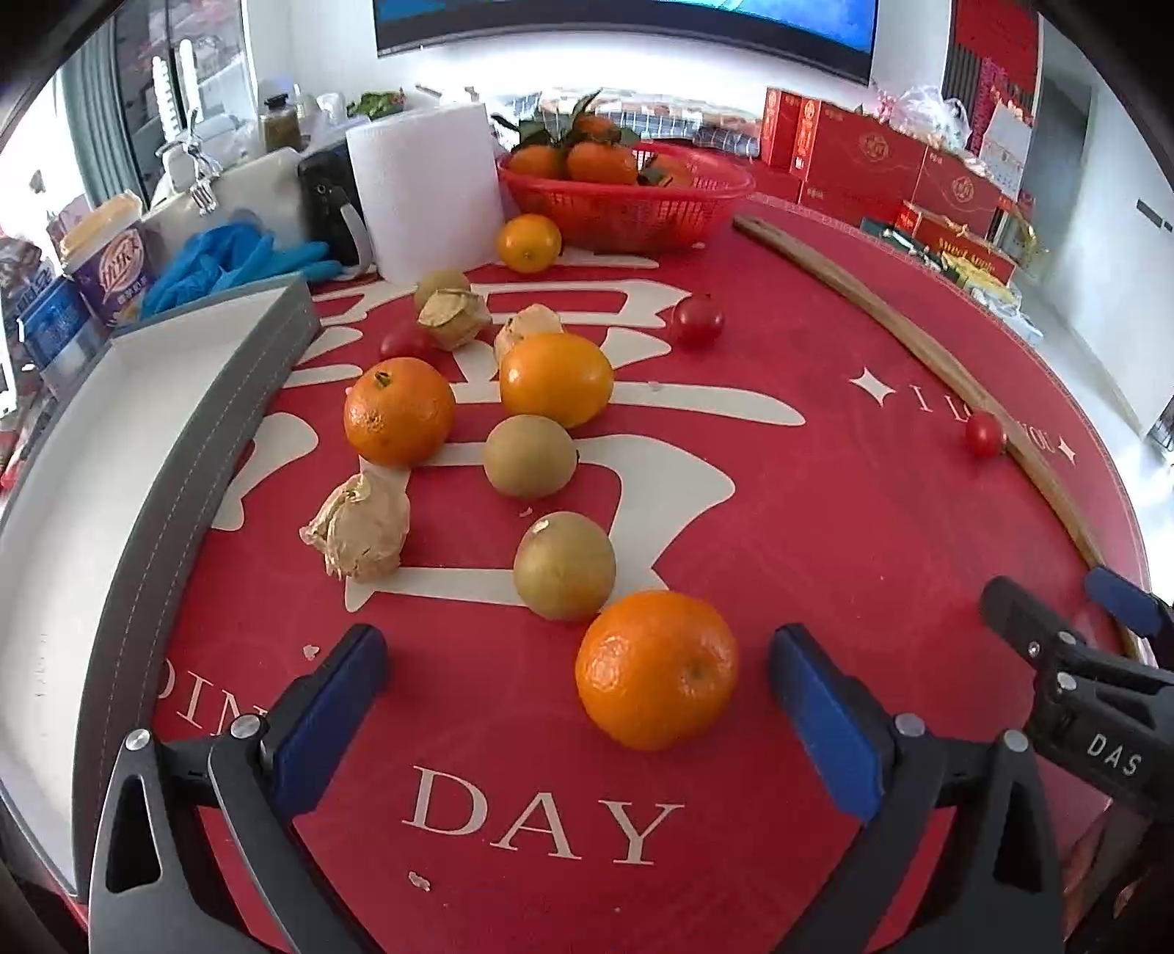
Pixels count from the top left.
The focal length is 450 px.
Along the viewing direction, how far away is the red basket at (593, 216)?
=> 21 cm
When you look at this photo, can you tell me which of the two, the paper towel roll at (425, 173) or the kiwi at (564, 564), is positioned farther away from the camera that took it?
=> The paper towel roll
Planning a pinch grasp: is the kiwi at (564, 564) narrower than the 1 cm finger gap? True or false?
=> False
